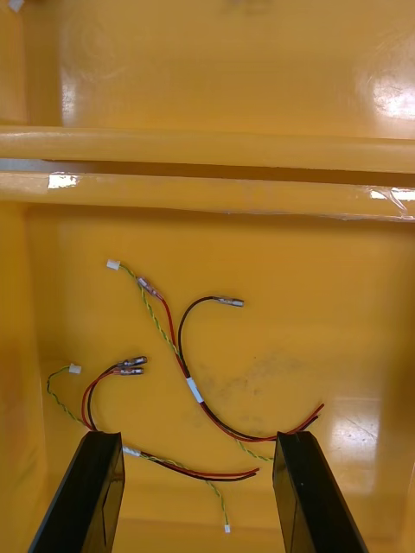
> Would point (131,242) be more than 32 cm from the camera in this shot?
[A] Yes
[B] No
[B] No
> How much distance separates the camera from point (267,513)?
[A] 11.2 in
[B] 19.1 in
[A] 11.2 in
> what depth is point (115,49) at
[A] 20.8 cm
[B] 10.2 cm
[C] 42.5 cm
[A] 20.8 cm
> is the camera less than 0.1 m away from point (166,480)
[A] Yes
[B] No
[B] No
